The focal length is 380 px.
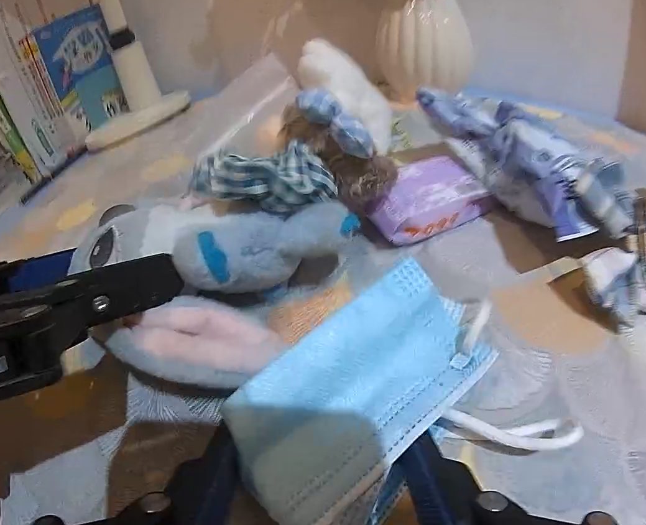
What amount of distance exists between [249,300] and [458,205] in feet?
0.377

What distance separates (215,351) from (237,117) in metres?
0.160

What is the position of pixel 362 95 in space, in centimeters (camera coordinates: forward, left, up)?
(24.1, -2.7, 11.4)

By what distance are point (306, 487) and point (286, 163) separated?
0.379ft

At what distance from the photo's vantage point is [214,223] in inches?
5.44

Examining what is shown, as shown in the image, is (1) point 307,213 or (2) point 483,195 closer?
(1) point 307,213

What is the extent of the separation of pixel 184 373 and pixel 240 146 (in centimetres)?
14.3

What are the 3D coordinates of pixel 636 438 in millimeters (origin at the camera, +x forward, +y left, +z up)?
(98, -122, -60)

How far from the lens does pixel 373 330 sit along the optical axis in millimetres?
111

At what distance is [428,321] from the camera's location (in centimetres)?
11.6

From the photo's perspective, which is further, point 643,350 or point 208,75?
point 208,75

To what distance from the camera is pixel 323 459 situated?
92 mm

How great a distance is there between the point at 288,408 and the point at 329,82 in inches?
7.86

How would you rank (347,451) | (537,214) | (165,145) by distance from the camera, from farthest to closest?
(165,145) > (537,214) > (347,451)

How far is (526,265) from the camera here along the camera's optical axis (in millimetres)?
170

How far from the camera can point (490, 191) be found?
19.1 cm

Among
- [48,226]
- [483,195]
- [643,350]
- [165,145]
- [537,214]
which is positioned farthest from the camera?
[165,145]

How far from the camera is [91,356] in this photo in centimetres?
16.5

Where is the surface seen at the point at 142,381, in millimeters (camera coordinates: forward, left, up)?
(150, 81, -50)

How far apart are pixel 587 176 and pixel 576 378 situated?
0.091 m

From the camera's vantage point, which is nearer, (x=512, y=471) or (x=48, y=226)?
(x=512, y=471)

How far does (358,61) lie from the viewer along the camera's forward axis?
0.415 metres

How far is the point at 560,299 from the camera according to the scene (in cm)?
15.2
